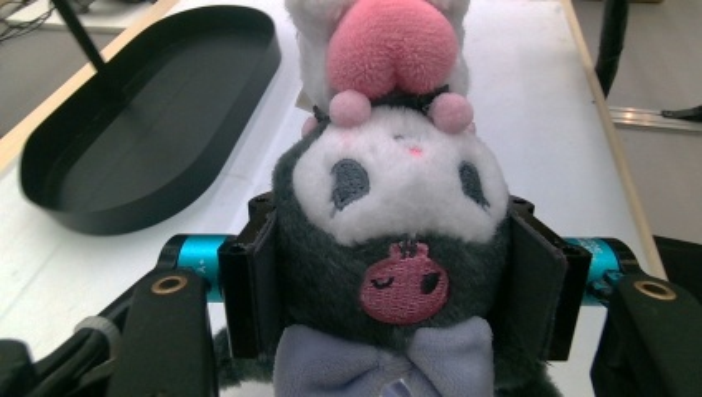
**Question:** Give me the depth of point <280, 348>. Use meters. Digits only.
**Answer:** 0.069

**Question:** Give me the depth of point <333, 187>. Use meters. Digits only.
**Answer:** 0.065

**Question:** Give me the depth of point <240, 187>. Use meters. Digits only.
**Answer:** 0.281

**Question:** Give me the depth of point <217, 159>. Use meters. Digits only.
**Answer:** 0.285

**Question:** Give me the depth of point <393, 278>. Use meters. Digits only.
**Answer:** 0.062

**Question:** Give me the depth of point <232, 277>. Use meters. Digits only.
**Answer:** 0.066

